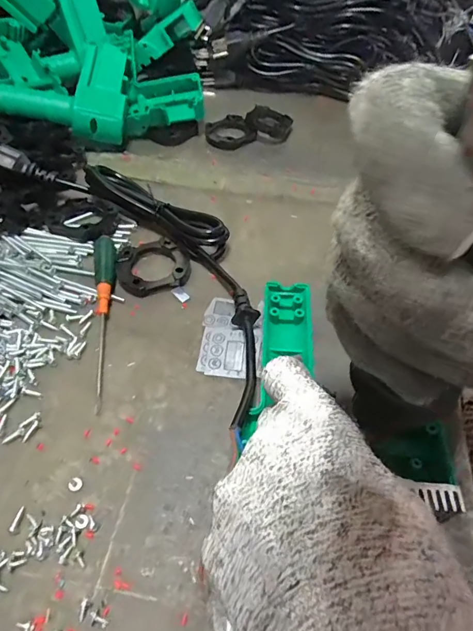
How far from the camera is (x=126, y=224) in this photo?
371mm

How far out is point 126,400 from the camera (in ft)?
0.887

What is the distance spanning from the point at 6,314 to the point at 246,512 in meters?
0.249

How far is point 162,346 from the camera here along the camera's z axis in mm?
299

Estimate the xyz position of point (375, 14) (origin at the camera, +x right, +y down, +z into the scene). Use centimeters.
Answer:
(16.3, -35.4, 48.4)

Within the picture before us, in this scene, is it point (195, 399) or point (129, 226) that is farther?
point (129, 226)

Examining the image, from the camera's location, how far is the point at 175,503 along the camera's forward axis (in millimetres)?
233

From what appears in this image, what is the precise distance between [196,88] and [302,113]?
14.5cm

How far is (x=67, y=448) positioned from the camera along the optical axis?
249 millimetres

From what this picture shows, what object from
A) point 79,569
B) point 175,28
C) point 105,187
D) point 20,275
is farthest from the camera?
point 175,28

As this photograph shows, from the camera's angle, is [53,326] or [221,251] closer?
[53,326]

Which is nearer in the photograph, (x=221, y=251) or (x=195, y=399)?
(x=195, y=399)

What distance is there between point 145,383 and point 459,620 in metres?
0.213

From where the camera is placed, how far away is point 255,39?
1.629 feet

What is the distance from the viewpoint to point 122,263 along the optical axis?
0.334 metres

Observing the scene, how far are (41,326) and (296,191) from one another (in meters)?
0.269

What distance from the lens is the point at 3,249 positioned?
0.328 meters

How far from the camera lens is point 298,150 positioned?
464 millimetres

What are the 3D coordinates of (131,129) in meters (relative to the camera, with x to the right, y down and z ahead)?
(-0.116, -0.206, 0.454)

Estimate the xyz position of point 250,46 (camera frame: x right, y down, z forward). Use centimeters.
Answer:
(1.8, -33.2, 50.7)

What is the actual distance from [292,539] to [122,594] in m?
0.131

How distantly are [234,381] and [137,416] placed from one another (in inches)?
2.66

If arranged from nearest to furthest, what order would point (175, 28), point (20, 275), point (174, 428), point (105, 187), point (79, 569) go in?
point (79, 569)
point (174, 428)
point (20, 275)
point (105, 187)
point (175, 28)
